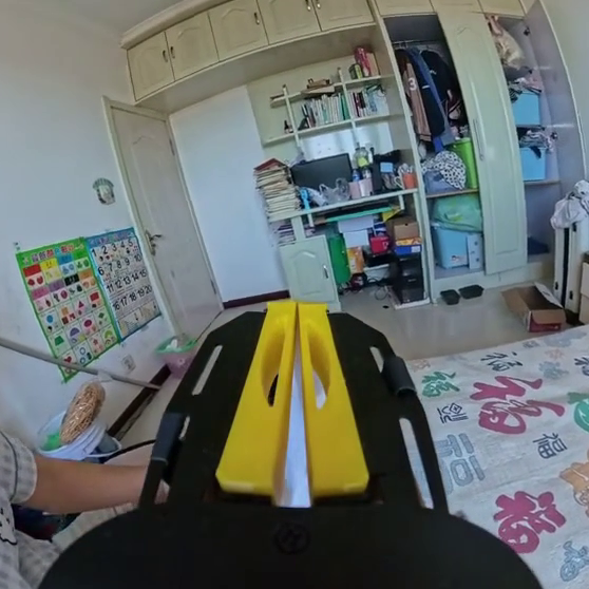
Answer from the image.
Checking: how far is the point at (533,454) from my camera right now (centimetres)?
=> 41.7 centimetres
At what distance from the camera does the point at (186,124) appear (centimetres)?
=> 254.1 centimetres
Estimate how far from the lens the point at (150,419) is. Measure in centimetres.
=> 154.4 centimetres
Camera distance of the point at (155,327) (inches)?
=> 80.2 inches
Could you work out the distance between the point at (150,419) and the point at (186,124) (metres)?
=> 2.626 metres
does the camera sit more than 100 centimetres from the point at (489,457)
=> no
